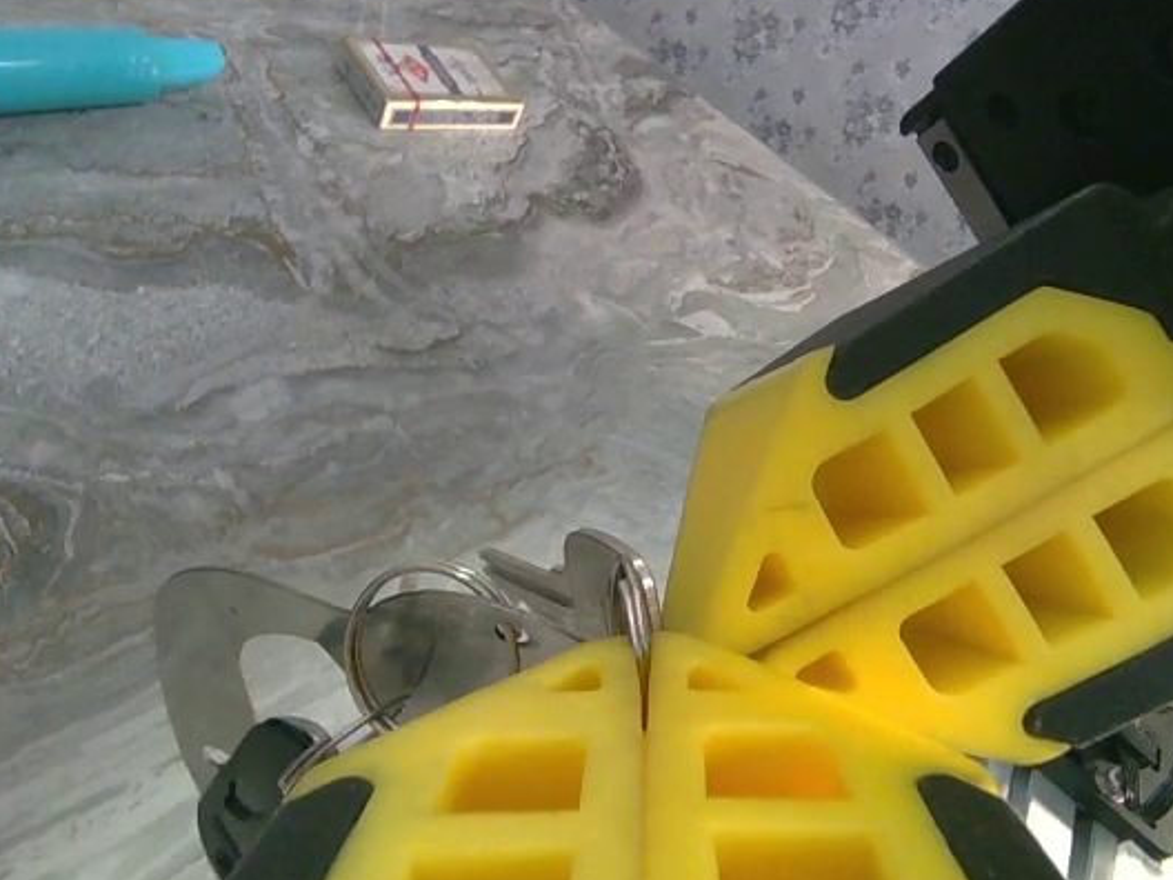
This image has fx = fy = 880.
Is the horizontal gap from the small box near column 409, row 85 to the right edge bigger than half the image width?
yes
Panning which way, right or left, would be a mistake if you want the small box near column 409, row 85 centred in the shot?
right
